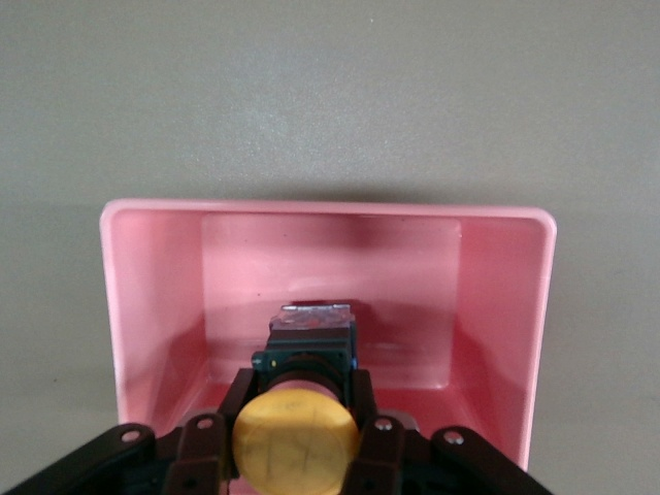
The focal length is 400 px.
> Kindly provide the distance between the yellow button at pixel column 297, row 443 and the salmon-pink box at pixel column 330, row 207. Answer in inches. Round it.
Approximately 3 inches.
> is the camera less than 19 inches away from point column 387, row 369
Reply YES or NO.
YES.
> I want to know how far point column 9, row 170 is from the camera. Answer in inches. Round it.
Approximately 8 inches.
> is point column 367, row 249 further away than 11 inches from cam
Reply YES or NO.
NO.
